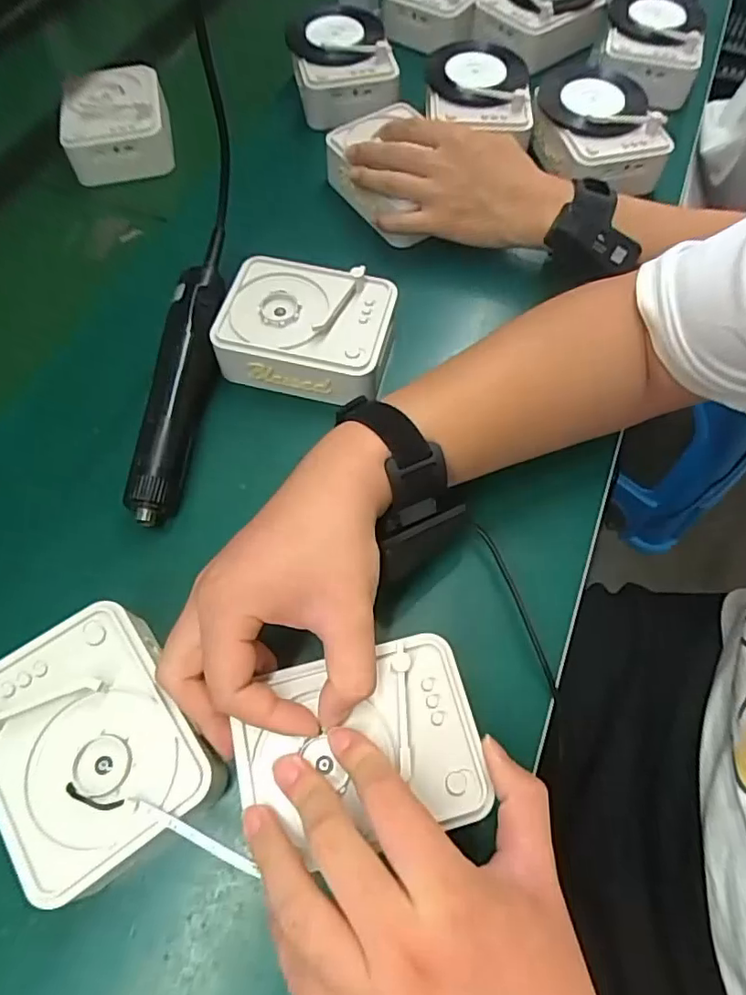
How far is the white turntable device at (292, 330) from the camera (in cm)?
45.2
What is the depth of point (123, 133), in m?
0.57
